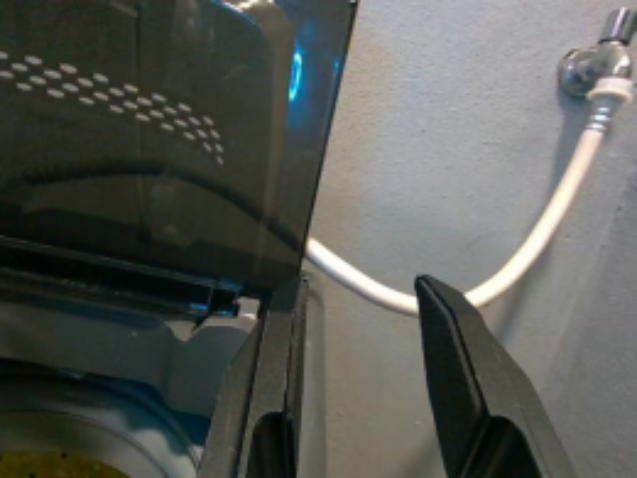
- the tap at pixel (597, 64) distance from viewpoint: 0.353 meters
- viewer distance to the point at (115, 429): 0.370 meters
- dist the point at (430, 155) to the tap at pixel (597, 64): 0.158 meters
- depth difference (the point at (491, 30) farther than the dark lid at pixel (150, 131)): 0.113 meters
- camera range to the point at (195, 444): 0.323 meters
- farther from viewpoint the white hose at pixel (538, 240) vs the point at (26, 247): the white hose at pixel (538, 240)
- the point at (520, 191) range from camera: 0.421 meters
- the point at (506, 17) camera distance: 0.379 meters
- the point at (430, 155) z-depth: 0.413 meters
